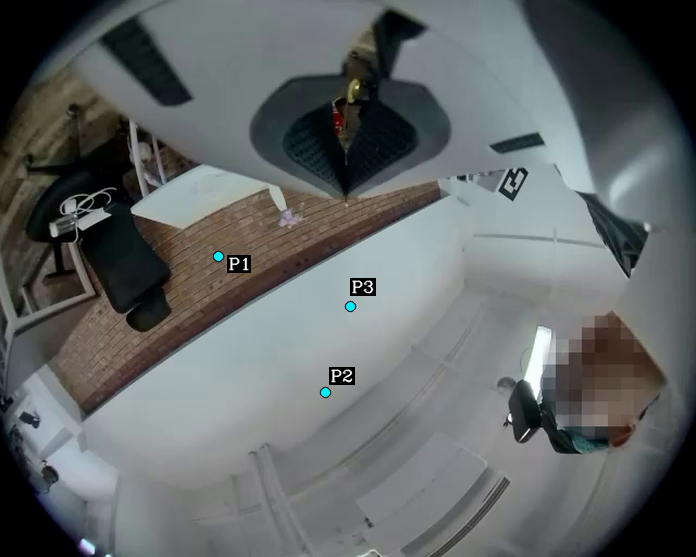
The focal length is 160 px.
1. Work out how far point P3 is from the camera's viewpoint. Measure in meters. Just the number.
1.50
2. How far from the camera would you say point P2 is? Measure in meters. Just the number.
1.54
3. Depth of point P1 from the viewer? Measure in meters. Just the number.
1.01
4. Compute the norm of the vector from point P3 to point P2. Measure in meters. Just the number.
0.99
